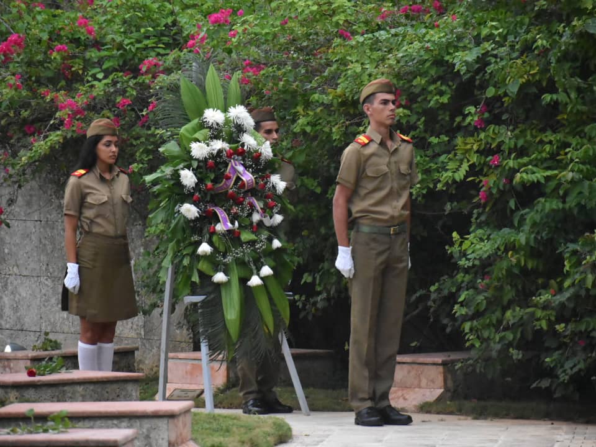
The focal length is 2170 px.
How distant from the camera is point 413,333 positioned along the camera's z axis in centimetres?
1806

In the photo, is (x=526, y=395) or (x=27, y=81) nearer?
(x=526, y=395)

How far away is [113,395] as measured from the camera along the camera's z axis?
12620 millimetres

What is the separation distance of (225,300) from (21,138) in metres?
6.76

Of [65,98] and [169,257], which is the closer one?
[169,257]

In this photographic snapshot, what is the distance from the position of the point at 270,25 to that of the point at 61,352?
3509 mm

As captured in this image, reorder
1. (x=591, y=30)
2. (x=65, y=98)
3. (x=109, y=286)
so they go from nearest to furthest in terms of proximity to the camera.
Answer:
(x=591, y=30) → (x=109, y=286) → (x=65, y=98)

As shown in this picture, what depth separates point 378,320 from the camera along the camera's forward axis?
13444 millimetres

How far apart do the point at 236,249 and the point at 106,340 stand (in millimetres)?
1633

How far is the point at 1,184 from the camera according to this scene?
21823mm

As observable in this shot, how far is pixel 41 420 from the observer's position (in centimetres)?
962

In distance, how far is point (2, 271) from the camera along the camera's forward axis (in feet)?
71.5

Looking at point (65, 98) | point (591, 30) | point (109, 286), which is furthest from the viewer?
point (65, 98)

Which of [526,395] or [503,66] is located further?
[526,395]

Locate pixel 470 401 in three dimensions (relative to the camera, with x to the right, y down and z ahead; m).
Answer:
(1.18, 1.23, 14.93)

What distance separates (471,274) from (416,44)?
1560 mm

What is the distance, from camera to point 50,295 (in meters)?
21.0

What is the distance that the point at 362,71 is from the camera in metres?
14.6

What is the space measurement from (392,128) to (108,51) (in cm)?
366

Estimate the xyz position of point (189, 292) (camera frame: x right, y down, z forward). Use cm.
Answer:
(-71, 45, 1423)

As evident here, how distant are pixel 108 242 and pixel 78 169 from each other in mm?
576

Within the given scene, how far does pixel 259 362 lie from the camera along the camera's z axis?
1433cm

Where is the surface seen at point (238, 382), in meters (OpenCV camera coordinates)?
(-0.46, 1.23, 16.84)
